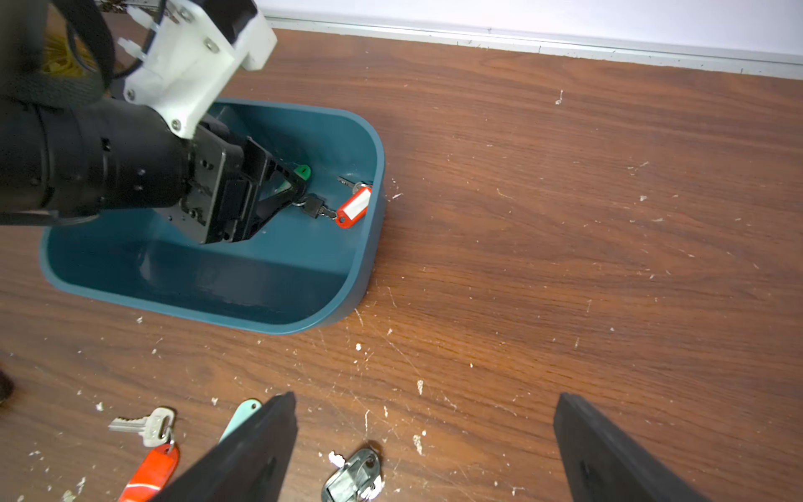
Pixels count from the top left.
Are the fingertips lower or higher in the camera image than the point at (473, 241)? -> lower
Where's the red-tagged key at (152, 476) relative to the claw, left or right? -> left
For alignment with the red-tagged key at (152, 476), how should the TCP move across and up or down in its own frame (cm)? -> 19.7 to the left, 14.8 down
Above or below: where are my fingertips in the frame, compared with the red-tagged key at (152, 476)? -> above
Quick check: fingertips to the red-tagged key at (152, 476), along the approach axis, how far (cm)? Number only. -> 5.5
